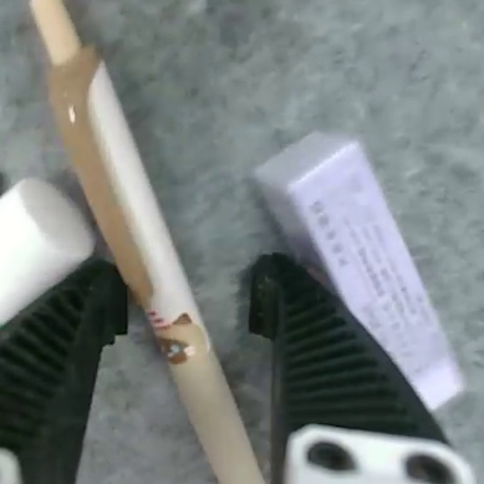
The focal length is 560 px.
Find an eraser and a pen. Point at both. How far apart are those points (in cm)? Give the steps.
Eraser: at (361, 261), depth ~ 12.3 cm
Pen: at (132, 219), depth ~ 12.4 cm
Offset in the image plane ~ 5.1 cm
Depth offset = 12.4 - 12.3 = 0.1 cm
Straight-line distance = sqrt(offset in the image plane**2 + depth offset**2) = sqrt(5.1**2 + 0.1**2) = 5.1 cm
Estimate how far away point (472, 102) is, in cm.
13.1
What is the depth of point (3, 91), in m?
0.13
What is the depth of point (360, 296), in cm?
12.5
